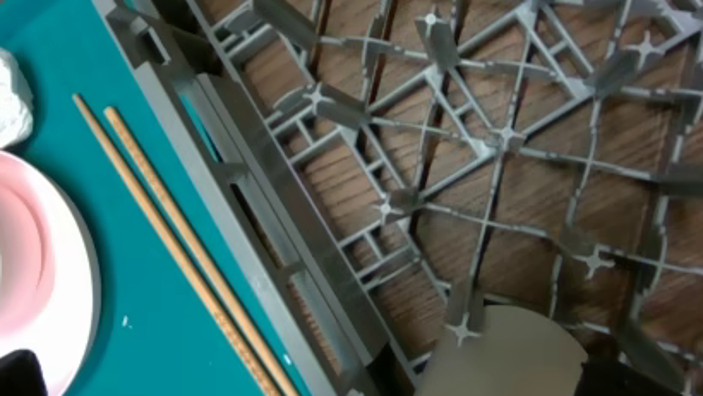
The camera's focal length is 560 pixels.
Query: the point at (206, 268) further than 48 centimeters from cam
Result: no
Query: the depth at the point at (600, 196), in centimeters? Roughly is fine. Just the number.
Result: 28
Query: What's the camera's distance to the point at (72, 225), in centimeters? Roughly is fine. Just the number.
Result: 33
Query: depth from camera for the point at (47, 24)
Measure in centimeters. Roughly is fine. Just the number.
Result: 35
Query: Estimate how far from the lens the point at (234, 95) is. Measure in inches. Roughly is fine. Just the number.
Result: 11
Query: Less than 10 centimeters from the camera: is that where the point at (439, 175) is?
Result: no
